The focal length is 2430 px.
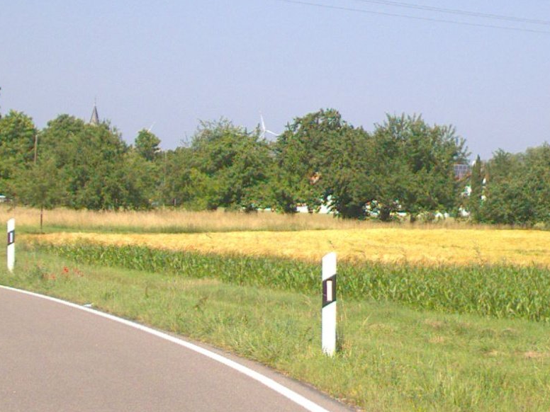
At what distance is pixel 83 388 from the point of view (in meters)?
19.7

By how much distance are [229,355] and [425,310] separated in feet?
77.4

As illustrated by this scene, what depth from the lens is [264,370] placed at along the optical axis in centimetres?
2153

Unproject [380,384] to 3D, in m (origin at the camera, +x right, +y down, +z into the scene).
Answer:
(0.82, 1.38, 18.83)

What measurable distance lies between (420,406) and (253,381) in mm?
3151

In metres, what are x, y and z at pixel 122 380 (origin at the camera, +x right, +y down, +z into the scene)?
(-1.28, 1.46, 20.47)

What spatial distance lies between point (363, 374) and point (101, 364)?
350 cm

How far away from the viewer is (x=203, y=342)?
2583cm

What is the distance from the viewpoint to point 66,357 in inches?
926

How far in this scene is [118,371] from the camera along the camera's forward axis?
21536 mm

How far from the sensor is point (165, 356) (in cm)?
2362

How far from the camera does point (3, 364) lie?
2241 centimetres

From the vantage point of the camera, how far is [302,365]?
21.4 meters

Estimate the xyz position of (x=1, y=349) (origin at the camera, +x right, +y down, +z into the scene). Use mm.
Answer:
(-2754, 1439, 24624)

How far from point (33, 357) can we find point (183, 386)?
4.06 metres

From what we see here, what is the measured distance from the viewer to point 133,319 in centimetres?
3069
